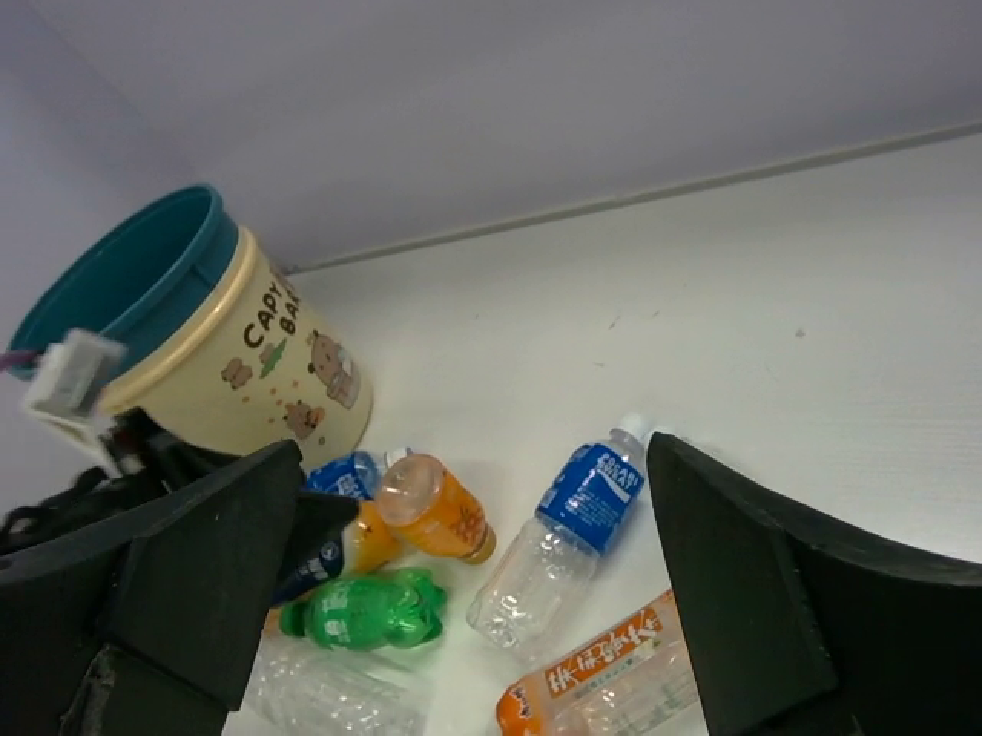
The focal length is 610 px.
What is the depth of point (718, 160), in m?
0.69
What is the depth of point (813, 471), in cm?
44.5
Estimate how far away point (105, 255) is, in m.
0.65
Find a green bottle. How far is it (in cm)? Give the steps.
Location: (365, 612)
Edge pixels: (361, 575), (364, 649)
Size in pixels = √((364 − 361)² + (649 − 575)²) = 74 px
Actual size ≈ 5.7 cm
Depth = focal length × actual size ÷ size in pixels = 610 × 5.7 ÷ 74 = 47.0 cm
